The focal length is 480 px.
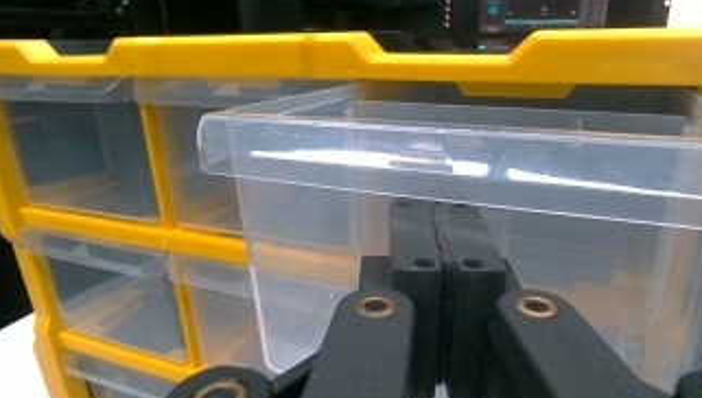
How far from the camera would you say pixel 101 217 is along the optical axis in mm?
297

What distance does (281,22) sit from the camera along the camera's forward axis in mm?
1530

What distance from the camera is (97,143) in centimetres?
27.9

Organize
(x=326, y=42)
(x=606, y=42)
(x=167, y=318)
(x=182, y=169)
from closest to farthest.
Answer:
(x=606, y=42) → (x=326, y=42) → (x=182, y=169) → (x=167, y=318)

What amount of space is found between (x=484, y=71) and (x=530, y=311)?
113 millimetres

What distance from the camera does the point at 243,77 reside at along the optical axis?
21.4cm

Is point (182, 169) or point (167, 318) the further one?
point (167, 318)

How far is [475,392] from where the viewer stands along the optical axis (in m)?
0.084

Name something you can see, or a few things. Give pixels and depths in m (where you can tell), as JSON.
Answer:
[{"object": "monitor", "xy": [545, 3], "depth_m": 1.419}, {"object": "clear drawer", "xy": [497, 178]}]

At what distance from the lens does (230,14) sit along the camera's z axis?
60.65 inches

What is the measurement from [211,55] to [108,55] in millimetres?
60

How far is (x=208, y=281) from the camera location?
26.0 centimetres

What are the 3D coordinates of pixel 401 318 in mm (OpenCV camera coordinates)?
(8, 18, 71)

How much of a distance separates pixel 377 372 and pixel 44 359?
1.277 ft

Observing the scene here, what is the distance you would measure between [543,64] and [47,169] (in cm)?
29.0

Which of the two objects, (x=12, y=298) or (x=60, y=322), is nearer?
(x=60, y=322)

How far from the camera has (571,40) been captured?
0.150m

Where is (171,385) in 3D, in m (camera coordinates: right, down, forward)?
(-0.116, 0.122, 0.313)
